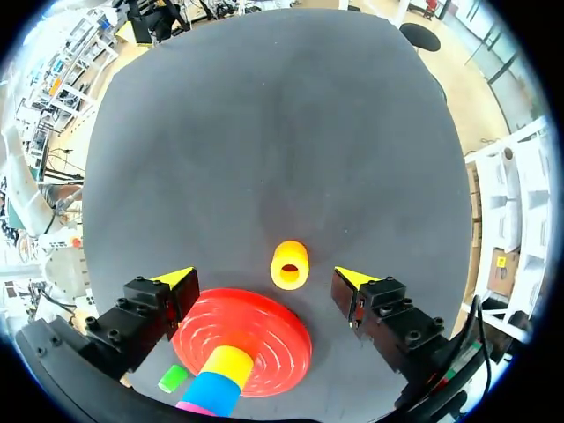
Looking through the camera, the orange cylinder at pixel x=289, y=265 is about 134 mm away.
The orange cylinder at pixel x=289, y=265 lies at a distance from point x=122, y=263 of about 254 mm.
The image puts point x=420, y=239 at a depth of 154 mm.
